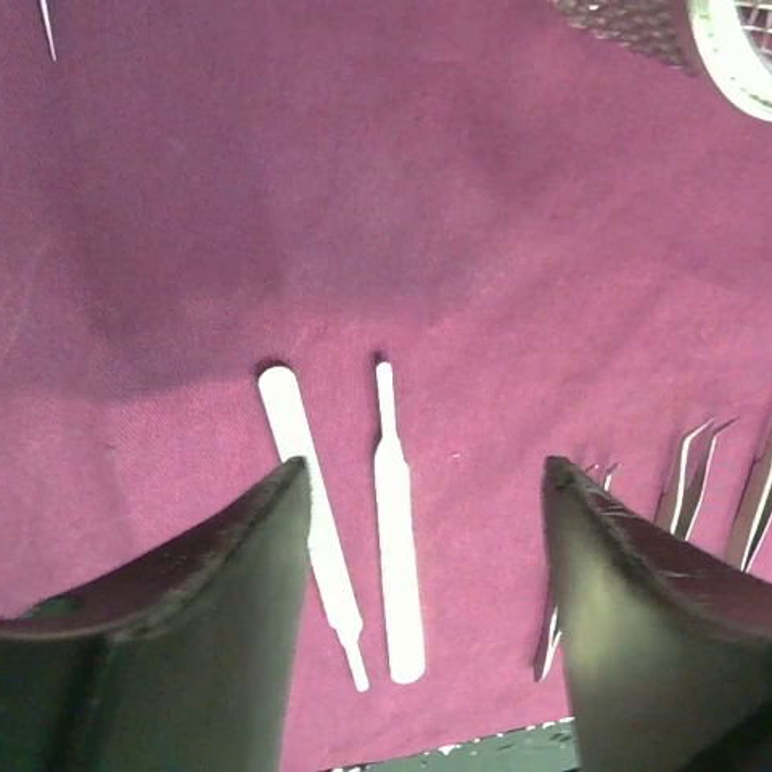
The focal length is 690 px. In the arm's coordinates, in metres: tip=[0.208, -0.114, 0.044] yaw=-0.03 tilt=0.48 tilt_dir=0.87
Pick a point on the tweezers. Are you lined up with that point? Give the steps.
Tweezers: at (771, 475)
Going straight down, the gripper lands at: (386, 395)
Gap right in the picture ~ 0.133 m
Gap up in the picture ~ -0.054 m
Picture right, in the arm's axes = (cos(yaw), sin(yaw)) = (cos(-0.03), sin(-0.03)) = (1.000, -0.030)
Picture up, in the arm's axes = (-sin(yaw), cos(yaw)) = (0.030, 1.000)
Move = gap right * picture right + gap up * picture up = 0.133 * (1.000, -0.030) + (-0.054) * (0.030, 1.000) = (0.131, -0.058) m
Target = tip + move = (0.208, -0.114) + (0.131, -0.058) = (0.339, -0.172) m
Length of the move = sqrt(0.131**2 + (-0.058)**2) = 0.143 m
Lined up (within 0.02 m)? 0.143 >= 0.02, so no
